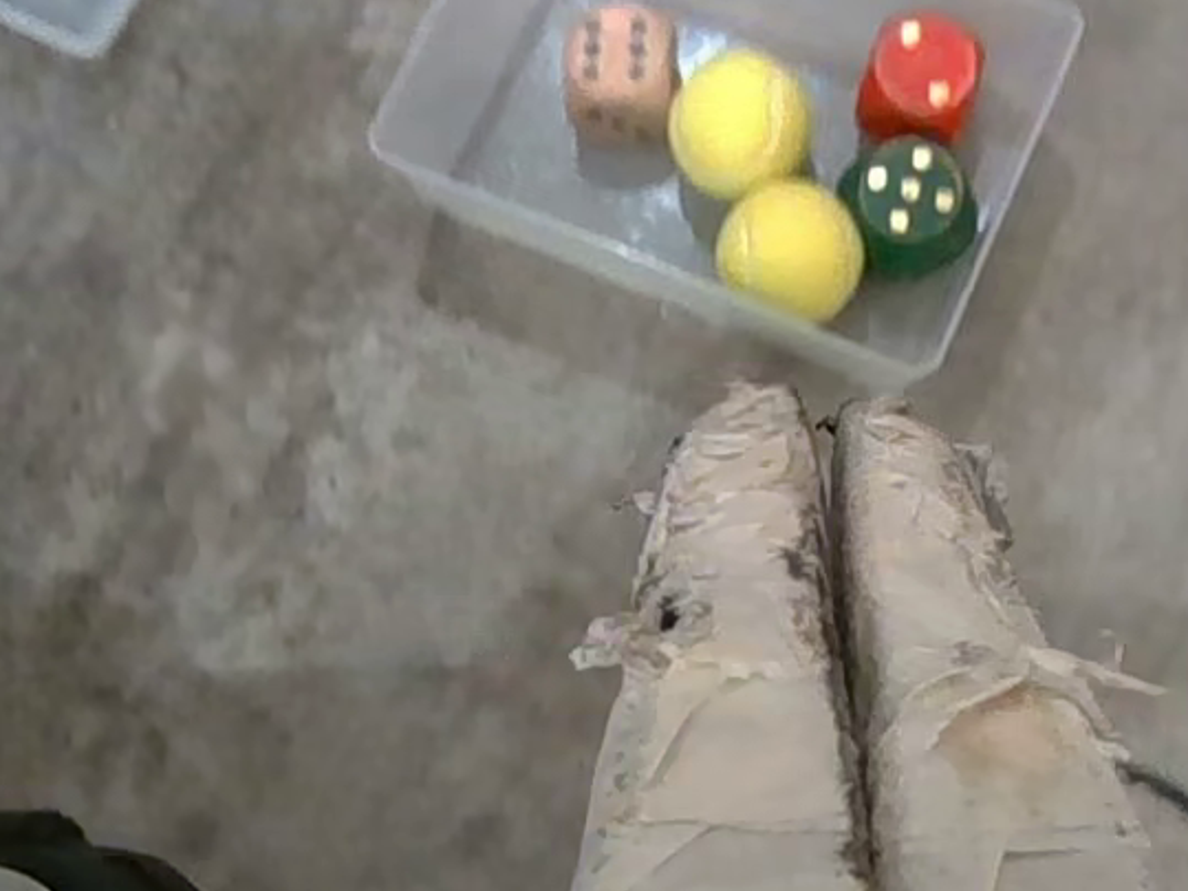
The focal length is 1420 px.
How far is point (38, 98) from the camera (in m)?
0.698
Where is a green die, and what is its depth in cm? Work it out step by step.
Position in the image: (902, 186)
Edge pixels: (885, 141), (936, 270)
Apparent size = sqrt((936 - 885)**2 + (270 - 141)**2) = 139 px
Actual size ~ 6.0 cm
Depth = focal length * actual size / apparent size = 1420 * 6.0 / 139 = 61.3 cm
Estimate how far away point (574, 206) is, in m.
0.671
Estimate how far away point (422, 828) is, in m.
0.628
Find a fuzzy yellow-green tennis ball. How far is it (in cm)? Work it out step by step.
Position in the image: (785, 252)
Edge pixels: (727, 215), (860, 275)
Apparent size = sqrt((860 - 727)**2 + (275 - 215)**2) = 146 px
Actual size ~ 6.3 cm
Depth = focal length * actual size / apparent size = 1420 * 6.3 / 146 = 61.3 cm
